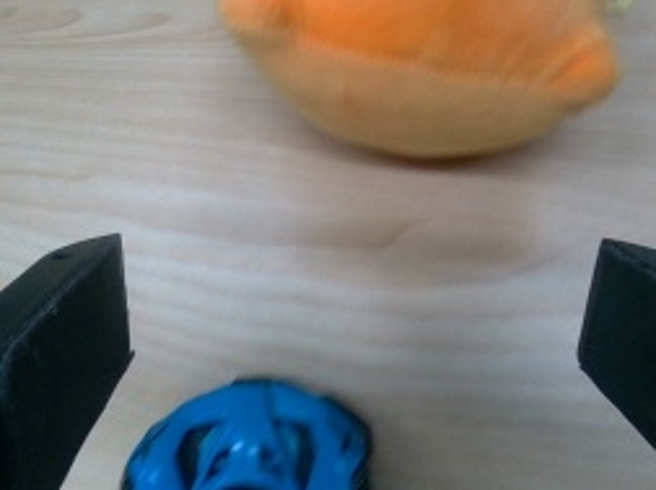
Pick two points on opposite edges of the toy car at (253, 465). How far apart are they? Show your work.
Physical span ≈ 6.5 cm
Endpoints: (128, 465), (366, 465)
Apparent span = 366 − 128 = 238 px
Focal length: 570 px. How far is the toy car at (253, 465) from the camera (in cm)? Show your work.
Depth = focal length × physical span / apparent span = 570 × 6.5 / 238 = 15.6 cm
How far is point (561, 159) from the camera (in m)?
0.20
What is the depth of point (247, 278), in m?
0.20
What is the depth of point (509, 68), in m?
0.14
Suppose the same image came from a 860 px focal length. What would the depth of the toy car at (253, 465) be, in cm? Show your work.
Depth = focal length × physical span / apparent span = 860 × 6.5 / 238 = 23.5 cm
